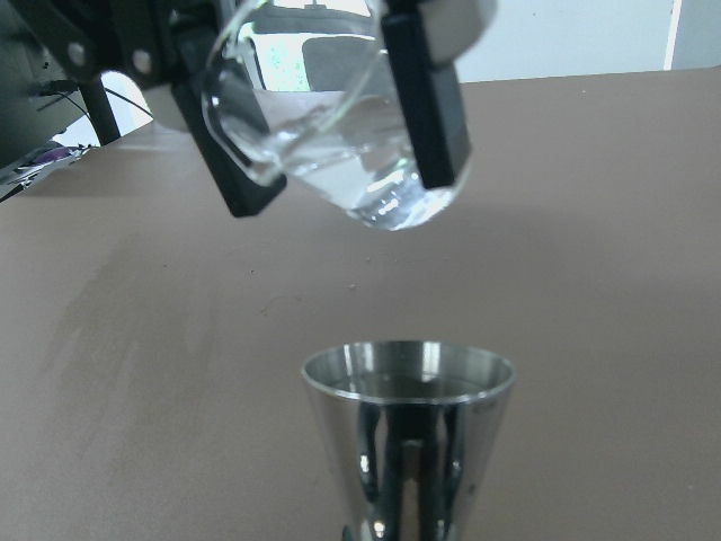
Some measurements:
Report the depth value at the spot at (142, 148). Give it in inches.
35.6
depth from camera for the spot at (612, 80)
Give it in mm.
1006
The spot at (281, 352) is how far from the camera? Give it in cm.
37.9
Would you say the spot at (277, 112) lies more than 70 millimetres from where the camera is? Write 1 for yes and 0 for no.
1
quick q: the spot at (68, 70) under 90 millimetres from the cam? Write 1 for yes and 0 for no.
0
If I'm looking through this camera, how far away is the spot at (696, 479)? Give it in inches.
10.1
